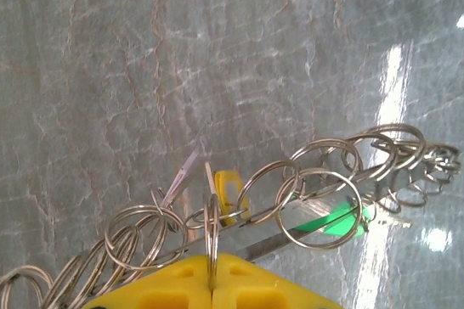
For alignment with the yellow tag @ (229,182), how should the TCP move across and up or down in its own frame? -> 1.0 cm right, 2.8 cm down
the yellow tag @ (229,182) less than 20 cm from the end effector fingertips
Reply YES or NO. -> YES
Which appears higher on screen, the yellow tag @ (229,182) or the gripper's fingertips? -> the yellow tag @ (229,182)
